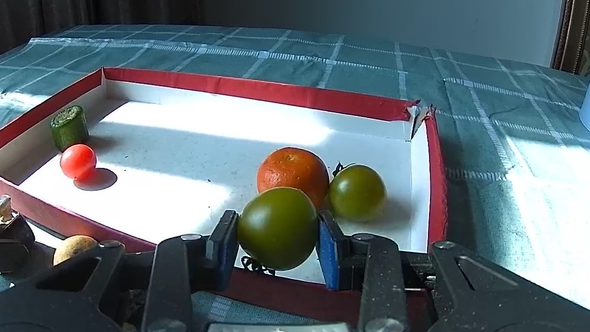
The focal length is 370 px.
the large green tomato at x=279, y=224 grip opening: 3.0 centimetres
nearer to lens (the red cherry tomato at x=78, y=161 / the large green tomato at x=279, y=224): The large green tomato
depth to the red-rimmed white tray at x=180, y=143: 29.5 centimetres
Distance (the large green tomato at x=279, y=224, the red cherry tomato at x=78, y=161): 18.1 centimetres
